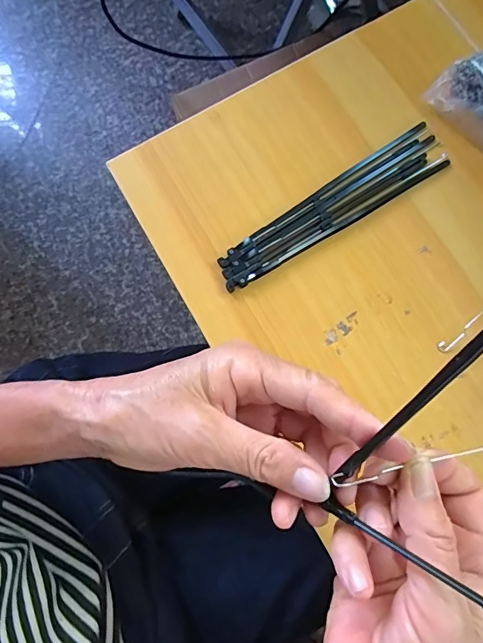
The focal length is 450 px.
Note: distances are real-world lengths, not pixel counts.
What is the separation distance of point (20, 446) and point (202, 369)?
113mm

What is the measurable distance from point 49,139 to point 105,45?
0.25 m

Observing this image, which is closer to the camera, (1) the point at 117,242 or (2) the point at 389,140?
(2) the point at 389,140

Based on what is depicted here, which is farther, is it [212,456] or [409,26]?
[409,26]

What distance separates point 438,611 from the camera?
0.17 meters

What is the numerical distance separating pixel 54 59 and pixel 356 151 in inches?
35.85

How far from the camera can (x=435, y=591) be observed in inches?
6.81

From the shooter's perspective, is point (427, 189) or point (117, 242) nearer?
point (427, 189)

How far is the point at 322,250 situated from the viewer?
0.33m

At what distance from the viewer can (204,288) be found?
0.33 metres

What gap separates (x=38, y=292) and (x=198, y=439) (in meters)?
0.78

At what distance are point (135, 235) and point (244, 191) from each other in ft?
1.96

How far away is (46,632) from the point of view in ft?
0.88

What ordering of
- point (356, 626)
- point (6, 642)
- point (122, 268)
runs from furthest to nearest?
point (122, 268) > point (6, 642) > point (356, 626)

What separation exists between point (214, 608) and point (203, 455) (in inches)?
10.60

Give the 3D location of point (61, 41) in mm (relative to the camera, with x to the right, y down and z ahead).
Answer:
(-392, -611, 983)

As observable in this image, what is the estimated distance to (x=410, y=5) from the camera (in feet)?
1.19

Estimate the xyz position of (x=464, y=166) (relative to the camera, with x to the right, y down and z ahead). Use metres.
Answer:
(0.168, -0.117, 0.339)

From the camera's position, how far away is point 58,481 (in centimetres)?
36.4

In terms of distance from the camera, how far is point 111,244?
2.932 ft

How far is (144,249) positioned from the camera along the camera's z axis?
2.924 feet

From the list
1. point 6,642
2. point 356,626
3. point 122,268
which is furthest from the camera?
point 122,268

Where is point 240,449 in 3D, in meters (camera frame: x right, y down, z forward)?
(-0.001, 0.056, 0.199)
